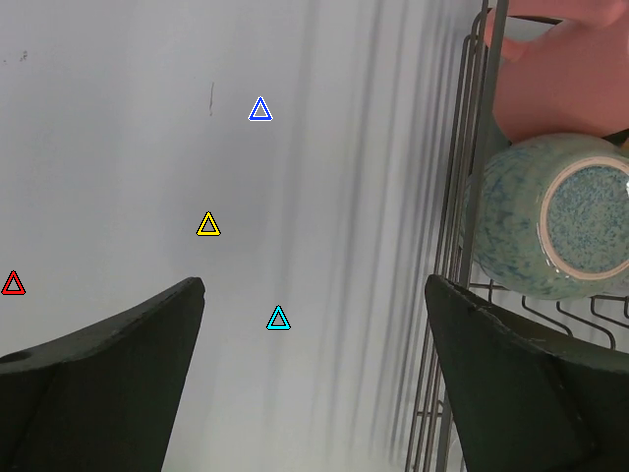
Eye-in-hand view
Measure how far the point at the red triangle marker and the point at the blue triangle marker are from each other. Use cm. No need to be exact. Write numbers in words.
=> Twenty-three centimetres.
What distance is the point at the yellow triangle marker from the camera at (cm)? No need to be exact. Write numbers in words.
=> Thirty centimetres.
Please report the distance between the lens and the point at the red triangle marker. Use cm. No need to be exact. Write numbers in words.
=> Twenty-nine centimetres.
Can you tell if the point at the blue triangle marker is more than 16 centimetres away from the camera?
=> Yep.
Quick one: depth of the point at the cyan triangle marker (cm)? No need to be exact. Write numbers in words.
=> Thirty-one centimetres.
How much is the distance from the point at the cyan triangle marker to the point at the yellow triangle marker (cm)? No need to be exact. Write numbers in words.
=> Nine centimetres.
